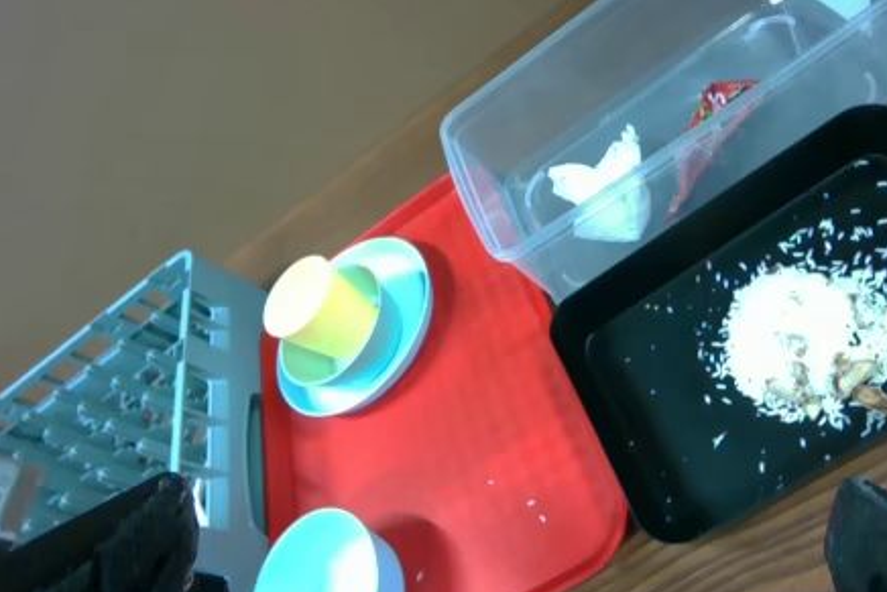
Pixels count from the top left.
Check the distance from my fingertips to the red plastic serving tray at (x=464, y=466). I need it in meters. 0.413
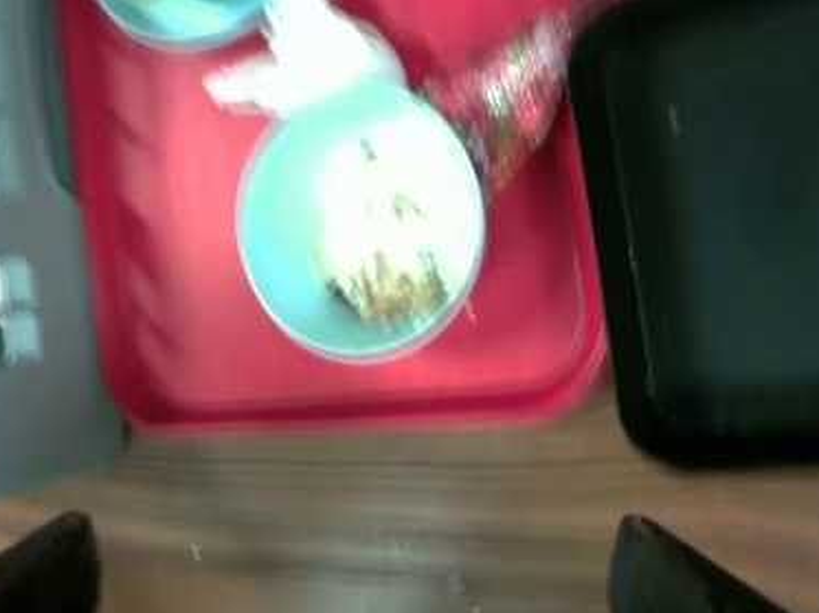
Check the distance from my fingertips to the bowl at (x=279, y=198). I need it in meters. 0.271
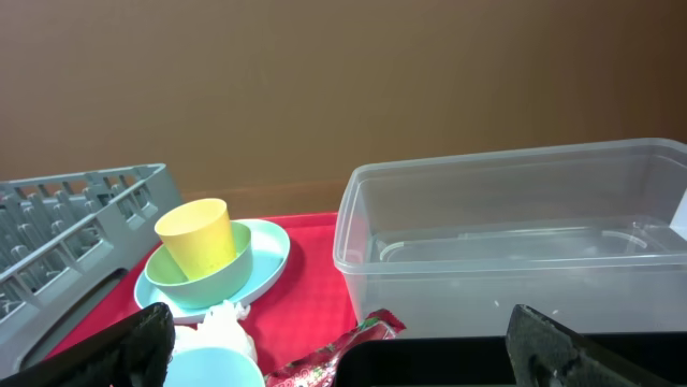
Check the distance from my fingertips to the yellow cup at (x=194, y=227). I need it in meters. 0.303
